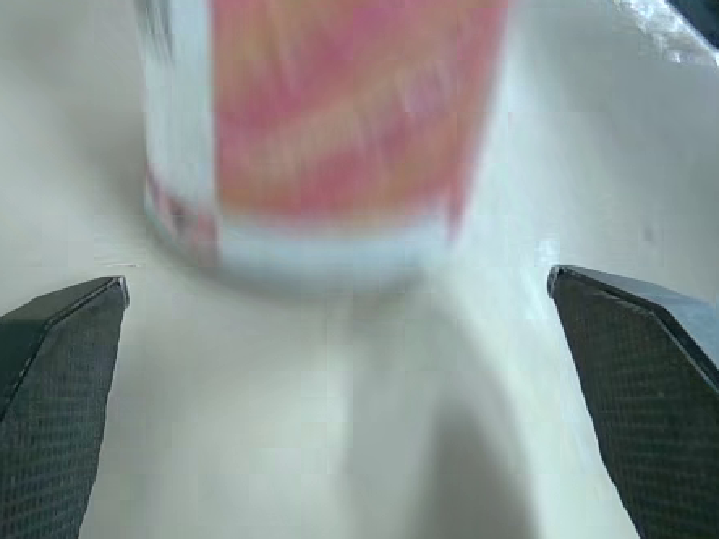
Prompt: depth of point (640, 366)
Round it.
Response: 8 centimeters

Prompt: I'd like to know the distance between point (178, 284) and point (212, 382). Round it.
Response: 2 centimeters

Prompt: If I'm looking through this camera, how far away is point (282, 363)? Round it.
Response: 11 centimeters

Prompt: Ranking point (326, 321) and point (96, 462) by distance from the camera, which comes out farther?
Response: Point (326, 321)

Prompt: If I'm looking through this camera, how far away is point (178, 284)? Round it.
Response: 12 centimeters

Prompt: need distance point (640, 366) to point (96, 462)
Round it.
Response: 7 centimeters

